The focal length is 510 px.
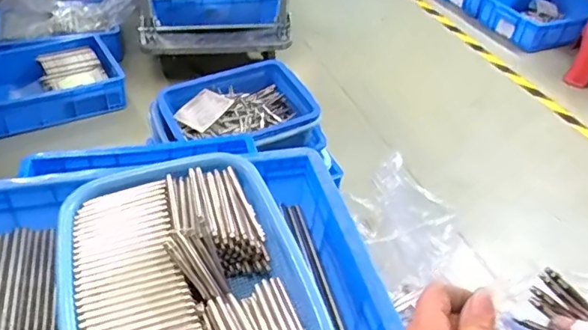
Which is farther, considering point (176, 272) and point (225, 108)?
point (225, 108)

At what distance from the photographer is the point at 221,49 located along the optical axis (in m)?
1.59

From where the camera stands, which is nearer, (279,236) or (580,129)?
(279,236)

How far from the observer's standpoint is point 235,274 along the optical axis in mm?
520

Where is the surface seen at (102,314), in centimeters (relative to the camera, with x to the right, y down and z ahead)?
(-16.2, 12.6, 41.7)

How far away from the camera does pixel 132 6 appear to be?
1709 millimetres

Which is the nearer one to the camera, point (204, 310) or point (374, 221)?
point (204, 310)

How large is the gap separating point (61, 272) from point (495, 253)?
4.248ft

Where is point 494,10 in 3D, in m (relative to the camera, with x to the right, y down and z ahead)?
(0.688, -0.528, 1.868)

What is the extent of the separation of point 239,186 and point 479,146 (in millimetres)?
1076

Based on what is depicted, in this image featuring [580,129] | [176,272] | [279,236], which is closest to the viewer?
[176,272]

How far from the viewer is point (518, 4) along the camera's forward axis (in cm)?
196.2

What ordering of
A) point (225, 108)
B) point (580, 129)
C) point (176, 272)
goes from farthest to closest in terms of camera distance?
point (580, 129), point (225, 108), point (176, 272)

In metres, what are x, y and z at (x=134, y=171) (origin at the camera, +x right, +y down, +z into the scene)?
(-0.170, 0.008, 0.536)

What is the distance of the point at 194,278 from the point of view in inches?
18.21

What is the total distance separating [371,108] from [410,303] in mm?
683

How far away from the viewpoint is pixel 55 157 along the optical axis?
0.87 meters

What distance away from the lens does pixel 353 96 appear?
1580 mm

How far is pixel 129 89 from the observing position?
1.62 m

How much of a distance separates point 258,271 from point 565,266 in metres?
1.16

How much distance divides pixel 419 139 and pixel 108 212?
113.3 centimetres

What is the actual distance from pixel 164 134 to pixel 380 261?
503 mm

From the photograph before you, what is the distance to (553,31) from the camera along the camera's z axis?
1749mm
